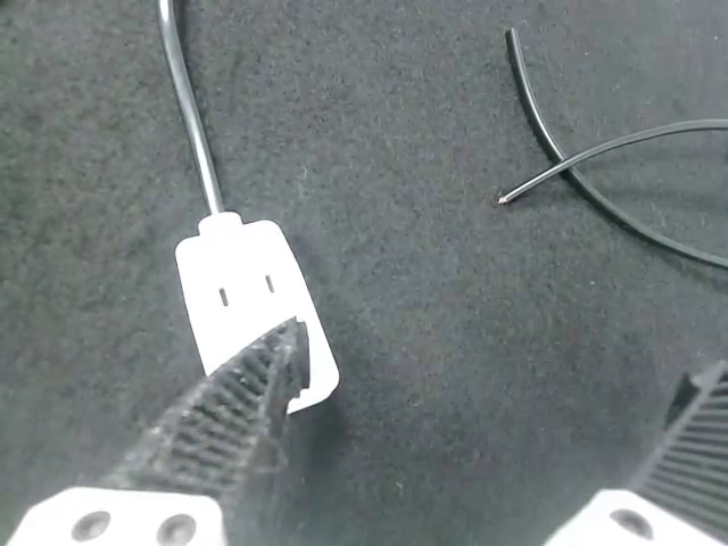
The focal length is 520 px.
(1) Is the spot at (578, 222) nearer the camera than the spot at (82, 329), or is it the reverse?
Solution: the spot at (82, 329)
(2) What distance separates the spot at (174, 455) from the camera, in cm?
Solution: around 8.6 cm
(3) Tell me how far into the scene the spot at (242, 197) sits, measured from the camera. I need it in cm.
Solution: around 15.7 cm
(4) Estimate, in the real 3D scene, the distance from the spot at (185, 39) to the spot at (297, 138). I need it in cm.
Solution: around 4.8 cm
